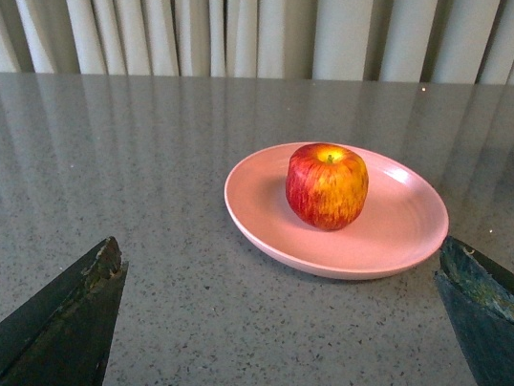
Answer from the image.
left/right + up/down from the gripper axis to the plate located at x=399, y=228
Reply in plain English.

The sideways and vertical offset from the gripper's axis to the plate located at x=399, y=228 is 131 mm to the right and 146 mm down.

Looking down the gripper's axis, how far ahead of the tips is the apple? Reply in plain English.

The remaining forward travel before the fingers are even with the apple is 172 mm.

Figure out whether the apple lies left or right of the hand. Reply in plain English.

Relative to the gripper, the apple is on the right.

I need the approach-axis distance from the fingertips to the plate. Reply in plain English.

Along the tool axis, the plate sits beyond the tool tip by 179 mm.

